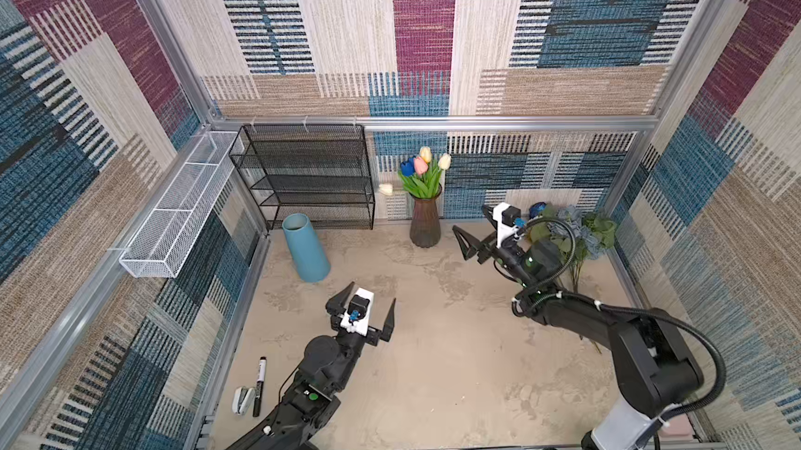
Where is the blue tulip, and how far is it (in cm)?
(407, 171), 95.9 cm
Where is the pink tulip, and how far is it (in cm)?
(421, 186), 99.4 cm
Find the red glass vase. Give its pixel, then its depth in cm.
(425, 232), 113.8 cm
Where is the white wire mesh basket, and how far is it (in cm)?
(162, 245), 71.6 cm
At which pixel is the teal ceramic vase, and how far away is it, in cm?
(312, 263), 105.0 cm
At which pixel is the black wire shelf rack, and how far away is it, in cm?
(321, 174), 112.1 cm
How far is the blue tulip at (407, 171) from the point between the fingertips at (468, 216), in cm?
24.9
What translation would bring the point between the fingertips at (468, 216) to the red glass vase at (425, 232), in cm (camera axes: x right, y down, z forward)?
-9.5, 1.4, 32.4
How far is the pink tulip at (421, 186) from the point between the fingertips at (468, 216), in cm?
23.4
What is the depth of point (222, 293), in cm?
101.1
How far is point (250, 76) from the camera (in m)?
0.88
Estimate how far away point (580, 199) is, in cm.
124.2
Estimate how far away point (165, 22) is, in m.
0.76
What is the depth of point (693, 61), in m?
0.85
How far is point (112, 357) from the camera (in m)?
0.65
